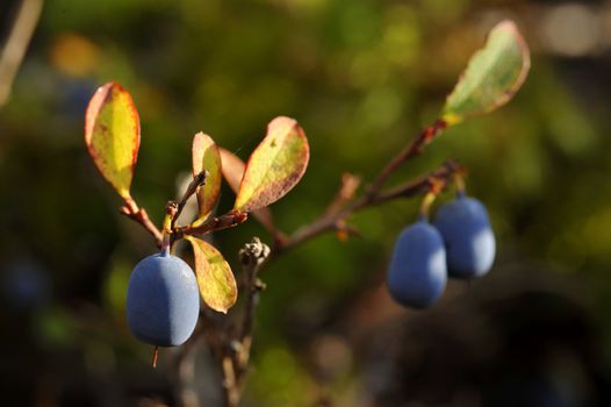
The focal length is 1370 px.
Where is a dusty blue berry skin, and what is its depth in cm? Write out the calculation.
Position in the image: (163, 300)
Endpoints: (162, 255), (163, 345)
Size in pixels = √((163 − 162)² + (345 − 255)²) = 90 px
Real size ≈ 1.1 cm
Depth = focal length × real size ÷ size in pixels = 1370 × 1.1 ÷ 90 = 16.7 cm
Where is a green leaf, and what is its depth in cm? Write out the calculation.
Position in the image: (113, 135)
Endpoints: (108, 83), (122, 197)
Size in pixels = √((122 − 108)² + (197 − 83)²) = 115 px
Real size ≈ 1.5 cm
Depth = focal length × real size ÷ size in pixels = 1370 × 1.5 ÷ 115 = 17.9 cm
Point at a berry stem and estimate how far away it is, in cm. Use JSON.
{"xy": [169, 227], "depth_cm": 17.2}
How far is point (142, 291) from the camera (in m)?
0.169
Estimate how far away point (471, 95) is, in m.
0.197
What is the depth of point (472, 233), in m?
0.203
